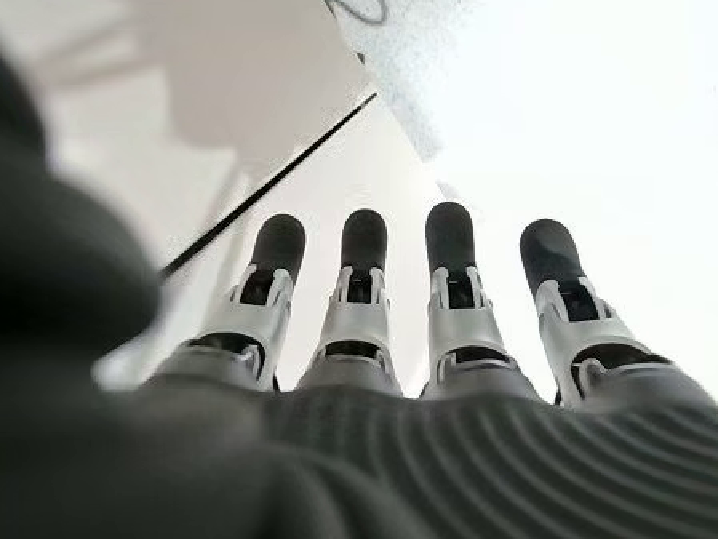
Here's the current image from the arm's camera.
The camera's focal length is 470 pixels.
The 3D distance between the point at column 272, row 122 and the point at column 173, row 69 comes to 2.2 inches.
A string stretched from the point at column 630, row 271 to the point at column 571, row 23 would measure 9.3 inches.
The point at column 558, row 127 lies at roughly 16.9 inches from the camera.
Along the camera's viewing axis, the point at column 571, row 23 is 15.7 inches out.
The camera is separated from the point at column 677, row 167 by 17.1 inches.
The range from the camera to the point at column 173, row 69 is 7.5 inches.
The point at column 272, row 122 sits 9.3 inches from the camera.
